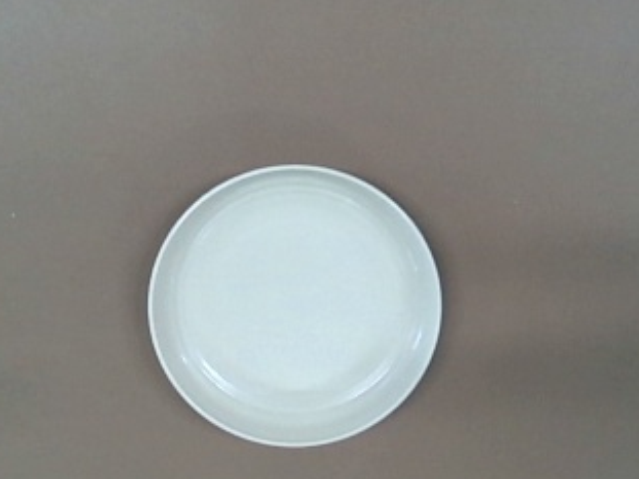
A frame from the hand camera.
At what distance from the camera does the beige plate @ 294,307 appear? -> 0.559m.
